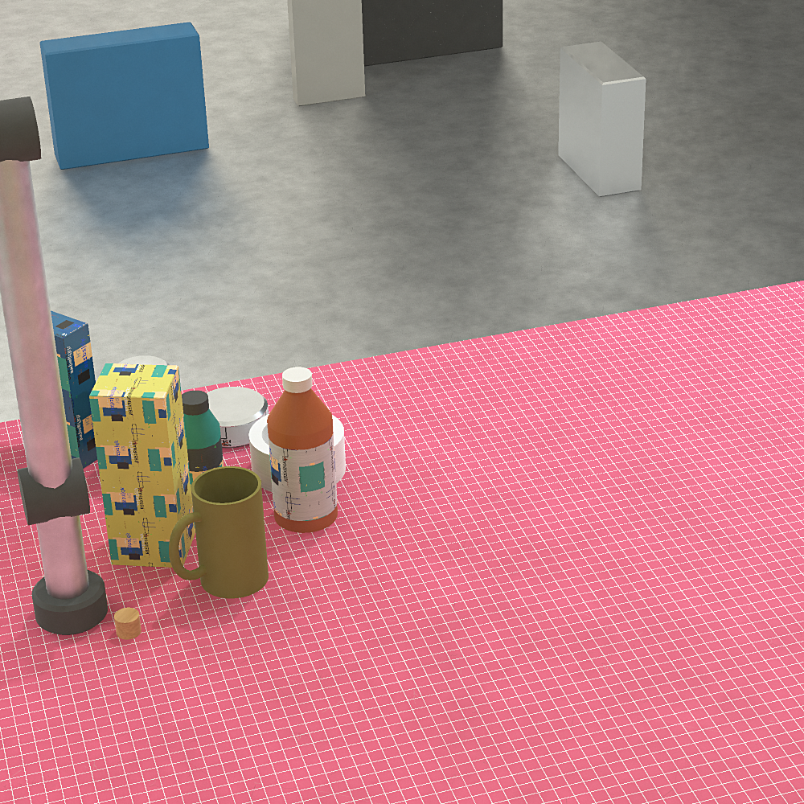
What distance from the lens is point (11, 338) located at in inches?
64.61

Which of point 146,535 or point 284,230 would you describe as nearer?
point 146,535

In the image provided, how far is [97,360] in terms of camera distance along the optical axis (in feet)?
11.545

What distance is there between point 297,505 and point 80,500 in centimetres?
26.7

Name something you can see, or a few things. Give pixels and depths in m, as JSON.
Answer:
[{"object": "can", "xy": [236, 413], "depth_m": 2.071}, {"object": "bottle", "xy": [301, 457], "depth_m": 1.880}]

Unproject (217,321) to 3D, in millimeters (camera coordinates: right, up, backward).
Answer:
(-364, 159, -3642)

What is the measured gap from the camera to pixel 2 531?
194.6 cm

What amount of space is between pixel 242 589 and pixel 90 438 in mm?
316

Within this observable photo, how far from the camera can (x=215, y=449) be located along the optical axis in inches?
76.92

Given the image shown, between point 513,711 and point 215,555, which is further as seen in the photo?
point 215,555

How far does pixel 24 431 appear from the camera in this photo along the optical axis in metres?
1.693

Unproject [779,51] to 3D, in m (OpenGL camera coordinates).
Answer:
(0.988, 0.917, -4.836)

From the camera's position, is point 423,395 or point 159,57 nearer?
point 423,395

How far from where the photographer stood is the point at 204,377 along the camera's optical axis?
345.3 centimetres

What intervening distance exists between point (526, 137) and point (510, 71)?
442 millimetres

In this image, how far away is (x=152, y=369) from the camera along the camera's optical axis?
182.5cm

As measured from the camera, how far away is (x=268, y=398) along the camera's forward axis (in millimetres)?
2167

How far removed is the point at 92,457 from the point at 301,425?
12.11 inches
